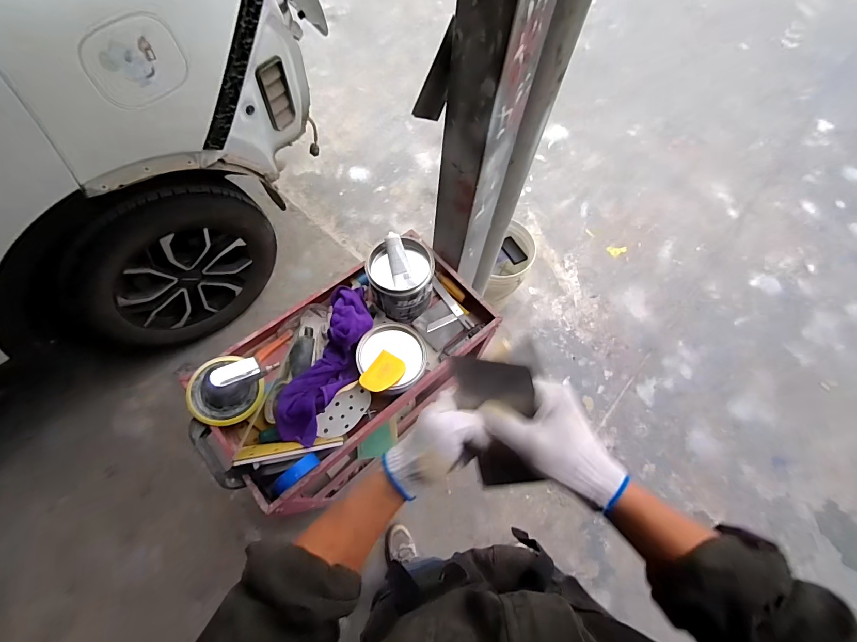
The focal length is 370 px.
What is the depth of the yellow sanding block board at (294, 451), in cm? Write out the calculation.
Edges: (234, 455), (341, 445)
Real size ≈ 20.9 cm
Apparent size = √((341 − 234)² + (455 − 445)²) = 107 px
Depth = focal length × real size / apparent size = 370 × 20.9 / 107 = 72.3 cm
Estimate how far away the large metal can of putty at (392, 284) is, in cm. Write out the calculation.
Edges: (396, 233), (396, 321)
Real size ≈ 21.4 cm
Apparent size = 321 − 233 = 88 px
Depth = focal length × real size / apparent size = 370 × 21.4 / 88 = 90.0 cm
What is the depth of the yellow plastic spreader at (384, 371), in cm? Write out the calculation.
Edges: (397, 357), (368, 391)
Real size ≈ 9.5 cm
Apparent size = √((397 − 368)² + (391 − 357)²) = 45 px
Depth = focal length × real size / apparent size = 370 × 9.5 / 45 = 78.1 cm
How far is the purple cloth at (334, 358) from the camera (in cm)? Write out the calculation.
Edges: (363, 289), (282, 440)
Real size ≈ 37.1 cm
Apparent size = √((363 − 282)² + (440 − 289)²) = 171 px
Depth = focal length × real size / apparent size = 370 × 37.1 / 171 = 80.3 cm
